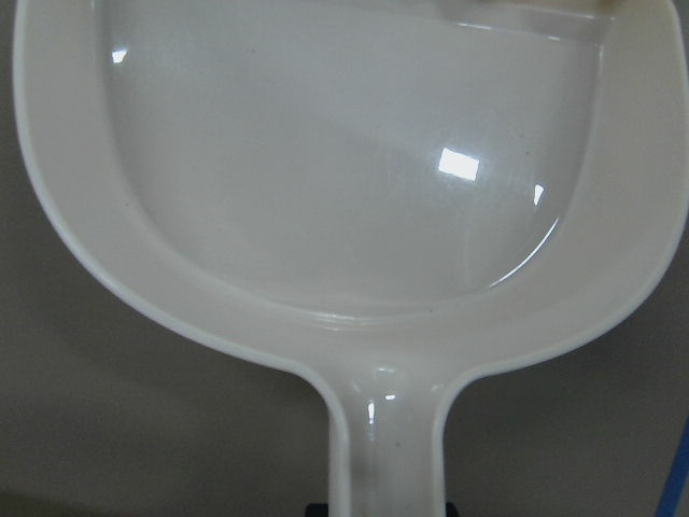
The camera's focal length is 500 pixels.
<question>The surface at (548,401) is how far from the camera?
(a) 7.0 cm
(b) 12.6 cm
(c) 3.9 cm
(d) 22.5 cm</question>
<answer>d</answer>
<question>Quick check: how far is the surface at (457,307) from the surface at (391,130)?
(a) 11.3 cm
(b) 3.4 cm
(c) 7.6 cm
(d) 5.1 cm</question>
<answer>c</answer>
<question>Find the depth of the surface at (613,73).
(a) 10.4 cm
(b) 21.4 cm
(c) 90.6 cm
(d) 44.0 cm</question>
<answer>b</answer>
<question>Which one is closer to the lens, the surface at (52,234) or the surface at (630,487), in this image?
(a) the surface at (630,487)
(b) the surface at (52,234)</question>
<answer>b</answer>
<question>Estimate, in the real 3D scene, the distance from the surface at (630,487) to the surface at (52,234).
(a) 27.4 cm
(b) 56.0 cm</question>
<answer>a</answer>
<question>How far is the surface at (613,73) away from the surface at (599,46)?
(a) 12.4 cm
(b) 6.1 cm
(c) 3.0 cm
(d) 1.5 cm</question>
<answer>d</answer>
